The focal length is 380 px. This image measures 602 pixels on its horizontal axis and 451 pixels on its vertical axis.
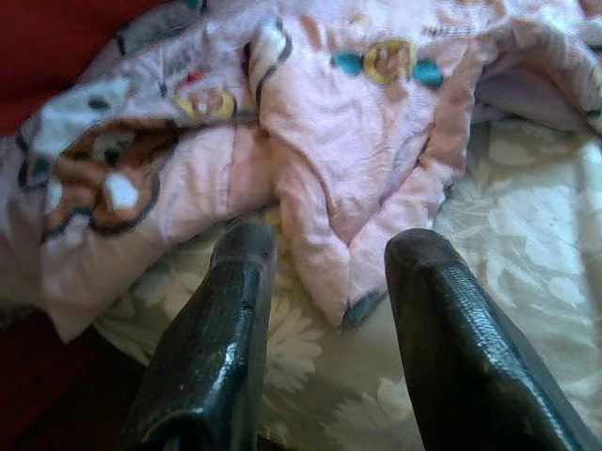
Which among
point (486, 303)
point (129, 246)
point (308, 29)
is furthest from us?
point (308, 29)

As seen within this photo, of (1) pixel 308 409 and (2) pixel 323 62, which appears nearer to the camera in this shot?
(1) pixel 308 409

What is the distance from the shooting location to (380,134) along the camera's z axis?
40.4 centimetres

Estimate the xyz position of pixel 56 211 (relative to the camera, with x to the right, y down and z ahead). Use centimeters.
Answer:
(-23.1, -1.5, 34.9)

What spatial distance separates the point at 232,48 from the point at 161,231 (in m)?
0.321

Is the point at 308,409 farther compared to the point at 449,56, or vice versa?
the point at 449,56

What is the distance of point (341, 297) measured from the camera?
0.993ft

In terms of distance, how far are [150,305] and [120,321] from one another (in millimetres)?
87

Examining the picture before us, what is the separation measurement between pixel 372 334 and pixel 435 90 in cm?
30.4

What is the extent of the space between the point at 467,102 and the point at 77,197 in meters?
0.402

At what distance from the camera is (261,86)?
16.50 inches

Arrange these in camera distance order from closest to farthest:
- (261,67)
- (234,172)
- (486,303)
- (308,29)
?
(486,303)
(234,172)
(261,67)
(308,29)

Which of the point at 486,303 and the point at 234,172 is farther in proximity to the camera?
the point at 234,172

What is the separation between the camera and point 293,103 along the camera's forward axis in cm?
38.7

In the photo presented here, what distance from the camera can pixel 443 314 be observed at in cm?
6.4

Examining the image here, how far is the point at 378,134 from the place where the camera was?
40.3cm

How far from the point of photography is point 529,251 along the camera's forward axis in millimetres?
360

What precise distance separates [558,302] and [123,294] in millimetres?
403

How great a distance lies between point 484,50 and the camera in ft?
1.328

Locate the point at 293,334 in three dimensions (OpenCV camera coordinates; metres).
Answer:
(-0.011, 0.092, 0.330)

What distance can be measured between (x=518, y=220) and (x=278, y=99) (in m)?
0.276

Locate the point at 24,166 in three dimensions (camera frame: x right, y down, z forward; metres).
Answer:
(-0.313, -0.068, 0.418)

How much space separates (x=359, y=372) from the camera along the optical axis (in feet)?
1.036
